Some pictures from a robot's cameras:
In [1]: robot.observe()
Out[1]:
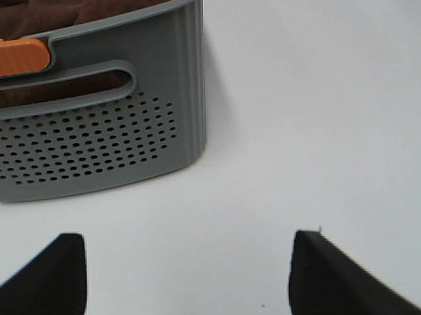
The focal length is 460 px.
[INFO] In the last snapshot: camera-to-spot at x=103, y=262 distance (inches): 15.8
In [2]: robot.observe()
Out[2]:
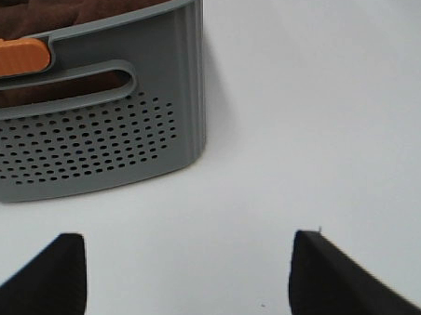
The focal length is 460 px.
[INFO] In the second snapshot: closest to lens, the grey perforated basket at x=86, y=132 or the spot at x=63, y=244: spot at x=63, y=244
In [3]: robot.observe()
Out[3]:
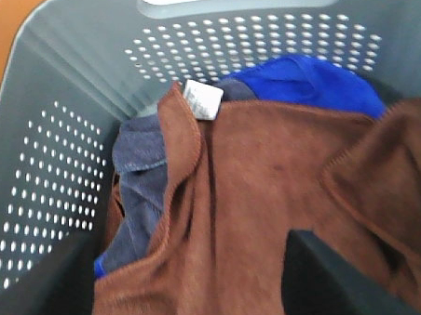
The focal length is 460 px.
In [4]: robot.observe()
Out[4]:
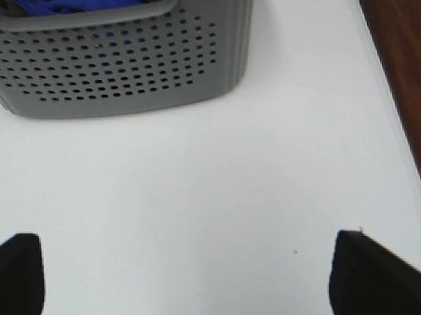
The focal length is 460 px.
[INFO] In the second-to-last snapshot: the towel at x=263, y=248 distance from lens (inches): 10.9
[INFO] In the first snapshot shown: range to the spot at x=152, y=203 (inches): 17.2
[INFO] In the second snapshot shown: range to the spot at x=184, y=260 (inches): 15.7
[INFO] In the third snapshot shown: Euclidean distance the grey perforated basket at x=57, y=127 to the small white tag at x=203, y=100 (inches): 4.0
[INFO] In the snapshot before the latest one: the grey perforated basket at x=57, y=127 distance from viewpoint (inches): 11.9
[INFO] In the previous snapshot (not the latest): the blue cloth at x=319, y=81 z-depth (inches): 12.8
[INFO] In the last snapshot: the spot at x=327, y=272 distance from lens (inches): 13.8
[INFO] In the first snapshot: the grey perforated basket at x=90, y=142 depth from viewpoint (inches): 15.1
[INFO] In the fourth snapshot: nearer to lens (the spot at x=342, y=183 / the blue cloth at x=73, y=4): blue cloth at x=73, y=4
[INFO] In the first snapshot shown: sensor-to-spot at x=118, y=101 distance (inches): 14.0
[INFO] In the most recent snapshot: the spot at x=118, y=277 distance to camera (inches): 13.8
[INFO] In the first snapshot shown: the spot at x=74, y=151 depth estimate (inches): 15.2
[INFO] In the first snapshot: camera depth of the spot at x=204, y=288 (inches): 15.1
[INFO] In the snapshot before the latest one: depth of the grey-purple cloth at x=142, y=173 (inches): 12.8
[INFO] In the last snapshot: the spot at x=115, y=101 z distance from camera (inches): 15.4
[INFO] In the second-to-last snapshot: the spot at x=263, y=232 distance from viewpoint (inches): 11.0
